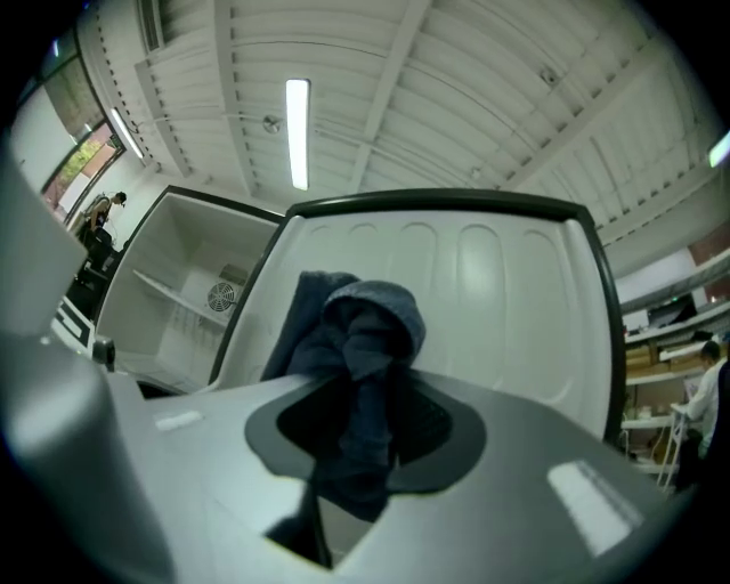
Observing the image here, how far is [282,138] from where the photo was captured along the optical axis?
1.58 m

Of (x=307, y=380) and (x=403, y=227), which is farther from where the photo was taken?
(x=403, y=227)

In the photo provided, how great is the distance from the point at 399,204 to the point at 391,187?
2095 mm

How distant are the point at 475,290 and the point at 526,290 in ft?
0.15

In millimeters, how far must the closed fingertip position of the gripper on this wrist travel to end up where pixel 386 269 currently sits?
89

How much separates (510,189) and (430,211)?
2.04 metres

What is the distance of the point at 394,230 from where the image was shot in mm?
175

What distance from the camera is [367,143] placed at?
136.7cm

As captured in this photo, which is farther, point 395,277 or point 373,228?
point 373,228

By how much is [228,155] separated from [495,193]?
338.5 cm

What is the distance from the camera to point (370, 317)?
9.3 centimetres

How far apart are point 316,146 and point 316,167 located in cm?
29.2

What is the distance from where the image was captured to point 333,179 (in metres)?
2.02

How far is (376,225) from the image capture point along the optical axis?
0.19 m

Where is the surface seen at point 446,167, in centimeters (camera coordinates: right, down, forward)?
(84.0, -124.0, 150.0)

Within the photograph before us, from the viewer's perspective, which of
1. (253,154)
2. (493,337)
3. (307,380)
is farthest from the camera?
(253,154)

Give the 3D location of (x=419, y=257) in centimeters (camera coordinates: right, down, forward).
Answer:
(4.9, -2.6, 15.3)

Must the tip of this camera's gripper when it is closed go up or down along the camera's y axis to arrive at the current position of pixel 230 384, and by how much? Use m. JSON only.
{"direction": "down", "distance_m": 0.052}

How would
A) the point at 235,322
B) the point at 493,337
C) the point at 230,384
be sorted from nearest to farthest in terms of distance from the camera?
the point at 493,337
the point at 230,384
the point at 235,322

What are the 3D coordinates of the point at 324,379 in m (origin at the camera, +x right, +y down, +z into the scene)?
(-0.021, 0.046, 0.077)

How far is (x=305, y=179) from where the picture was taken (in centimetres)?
166.8

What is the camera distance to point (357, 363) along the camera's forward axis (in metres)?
0.09

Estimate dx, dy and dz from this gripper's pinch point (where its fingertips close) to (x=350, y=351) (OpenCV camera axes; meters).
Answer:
(-0.002, -0.017, -0.016)

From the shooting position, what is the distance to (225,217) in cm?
28.7

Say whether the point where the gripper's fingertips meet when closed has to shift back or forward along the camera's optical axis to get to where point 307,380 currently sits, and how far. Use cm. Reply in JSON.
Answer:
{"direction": "back", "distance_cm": 3.2}

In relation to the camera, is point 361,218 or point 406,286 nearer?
point 406,286

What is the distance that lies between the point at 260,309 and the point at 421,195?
21.6 centimetres
